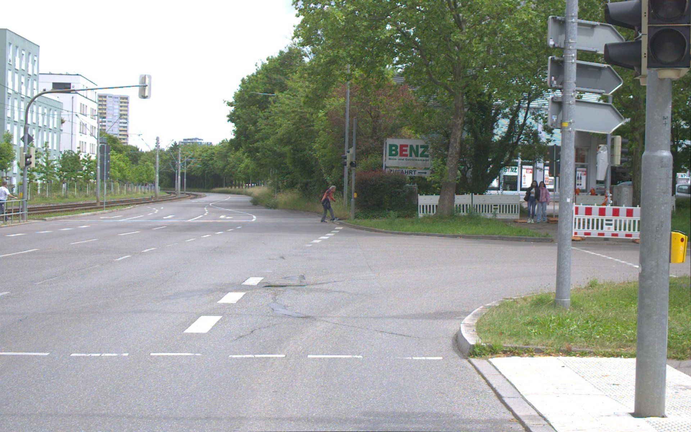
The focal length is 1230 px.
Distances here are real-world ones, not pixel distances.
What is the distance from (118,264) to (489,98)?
2957 cm

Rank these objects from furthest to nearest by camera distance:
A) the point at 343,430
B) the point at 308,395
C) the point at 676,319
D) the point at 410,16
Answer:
the point at 410,16 > the point at 676,319 > the point at 308,395 > the point at 343,430

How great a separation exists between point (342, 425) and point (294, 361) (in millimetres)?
2954

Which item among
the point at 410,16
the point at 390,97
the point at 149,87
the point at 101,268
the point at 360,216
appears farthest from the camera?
the point at 390,97

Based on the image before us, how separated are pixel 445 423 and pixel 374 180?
45.2 m

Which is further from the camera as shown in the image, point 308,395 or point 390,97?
point 390,97

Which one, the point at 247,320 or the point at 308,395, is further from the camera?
the point at 247,320

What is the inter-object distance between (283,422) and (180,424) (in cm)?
68

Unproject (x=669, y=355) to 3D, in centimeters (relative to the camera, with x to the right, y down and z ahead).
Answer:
(292, 128, 1102)

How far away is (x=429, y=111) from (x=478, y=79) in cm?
811

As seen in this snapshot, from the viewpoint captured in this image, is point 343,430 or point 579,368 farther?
point 579,368

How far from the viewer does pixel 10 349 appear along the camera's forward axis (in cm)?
1138

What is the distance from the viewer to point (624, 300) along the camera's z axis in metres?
15.4

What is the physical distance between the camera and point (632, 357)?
1092 centimetres

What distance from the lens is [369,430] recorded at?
7909mm

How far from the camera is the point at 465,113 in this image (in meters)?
46.7

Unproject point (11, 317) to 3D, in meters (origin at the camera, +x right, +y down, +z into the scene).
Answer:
(-3.81, 1.20, 14.16)

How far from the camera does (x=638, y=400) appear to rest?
8.91 m

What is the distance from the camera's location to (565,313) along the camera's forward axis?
1374cm

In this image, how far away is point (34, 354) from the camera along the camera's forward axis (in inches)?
439

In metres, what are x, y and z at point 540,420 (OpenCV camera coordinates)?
(1.29, 1.36, 8.11)

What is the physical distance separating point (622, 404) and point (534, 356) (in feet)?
7.35

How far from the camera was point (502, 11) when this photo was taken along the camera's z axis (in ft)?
129
